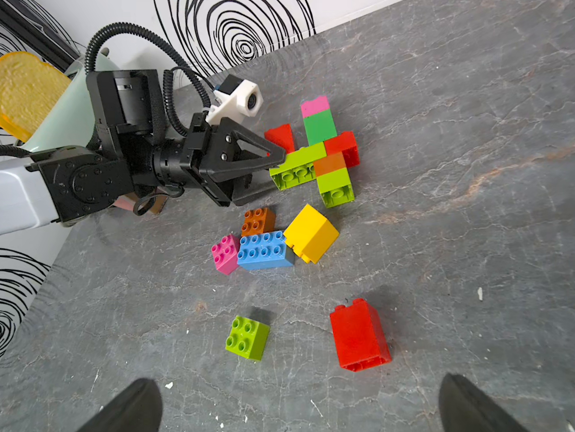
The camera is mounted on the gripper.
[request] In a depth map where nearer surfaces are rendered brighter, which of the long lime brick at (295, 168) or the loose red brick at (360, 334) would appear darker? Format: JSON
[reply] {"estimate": "the long lime brick"}
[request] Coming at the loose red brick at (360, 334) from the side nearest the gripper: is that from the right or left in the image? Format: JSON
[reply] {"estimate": "left"}
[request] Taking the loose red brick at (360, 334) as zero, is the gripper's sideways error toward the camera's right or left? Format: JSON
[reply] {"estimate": "left"}
